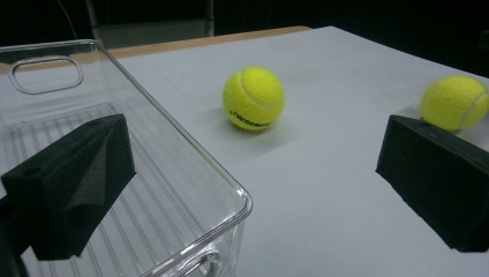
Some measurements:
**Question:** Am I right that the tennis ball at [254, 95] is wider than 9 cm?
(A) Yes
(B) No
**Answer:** (B)

